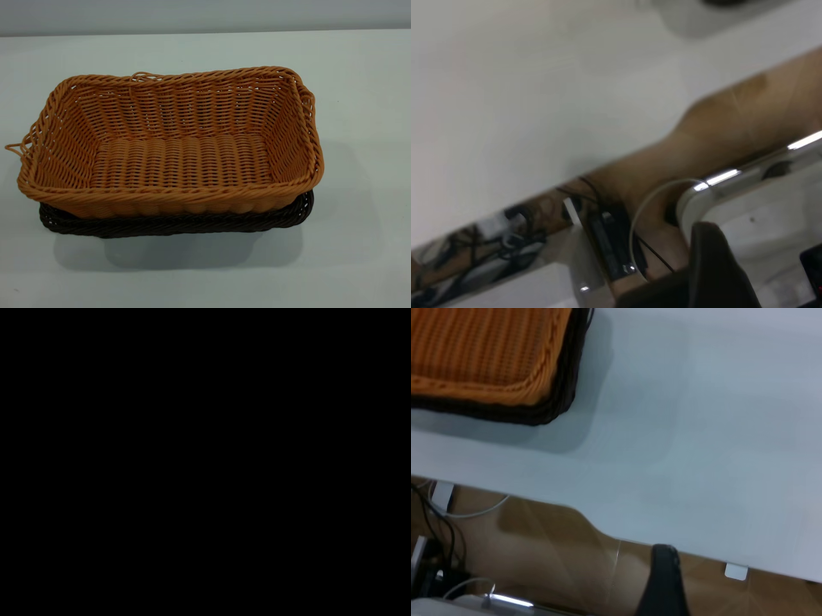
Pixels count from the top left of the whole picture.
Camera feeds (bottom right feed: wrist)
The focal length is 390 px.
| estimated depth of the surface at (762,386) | 0.455 meters |
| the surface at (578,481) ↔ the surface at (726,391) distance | 0.202 meters |
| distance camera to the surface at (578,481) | 0.457 meters |
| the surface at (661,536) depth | 0.432 meters |
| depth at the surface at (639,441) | 0.458 meters |
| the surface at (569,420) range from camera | 0.475 meters |
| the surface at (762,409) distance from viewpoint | 0.449 meters |
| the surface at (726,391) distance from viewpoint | 0.459 meters |
